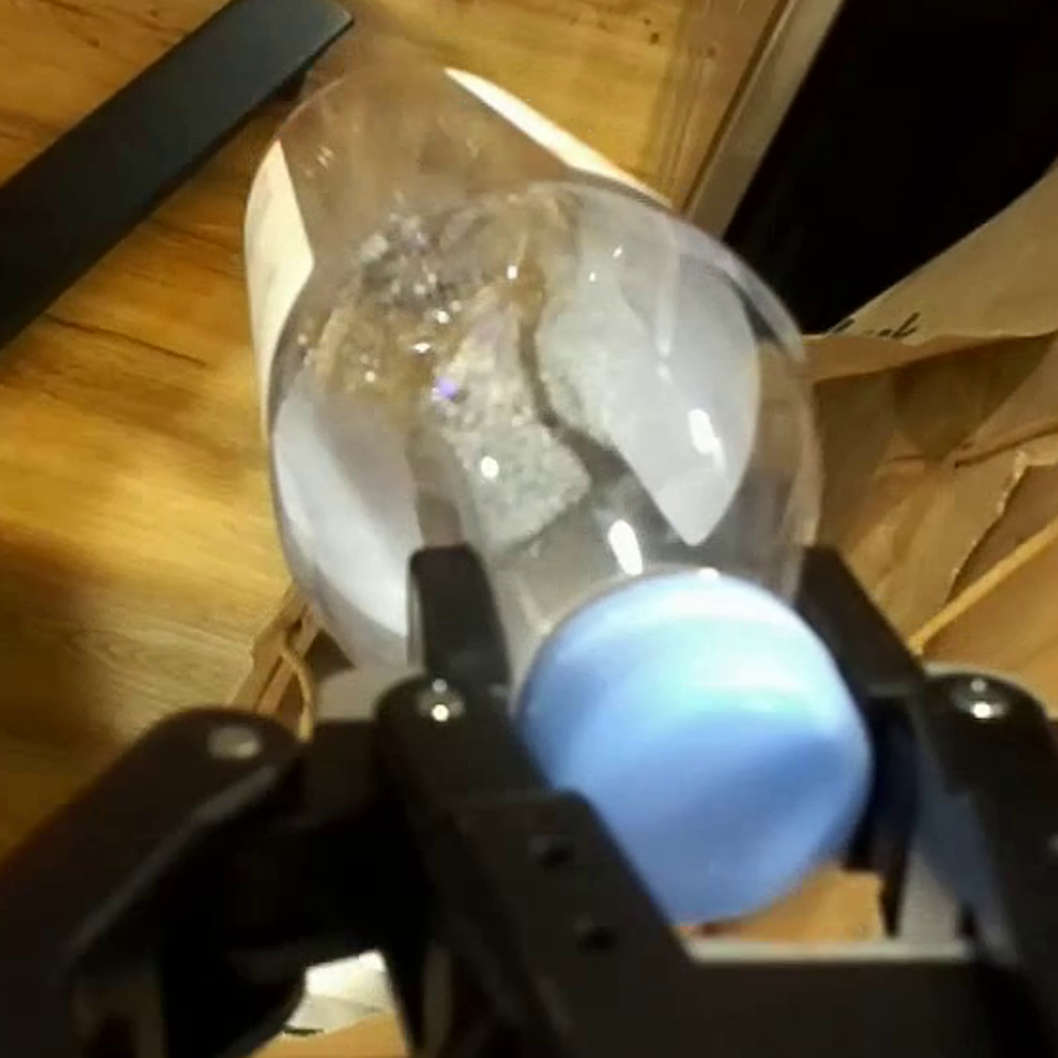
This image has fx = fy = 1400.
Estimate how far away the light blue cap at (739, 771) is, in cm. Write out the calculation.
Physical size ≈ 3.4 cm
Endpoints: (595, 604), (821, 866)
Apparent size = √((821 − 595)² + (866 − 604)²) = 346 px
Distance = focal length × physical size ÷ apparent size = 1400 × 3.4 ÷ 346 = 13.8 cm
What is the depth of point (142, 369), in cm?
99.5
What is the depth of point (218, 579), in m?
0.935
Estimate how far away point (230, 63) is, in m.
1.016
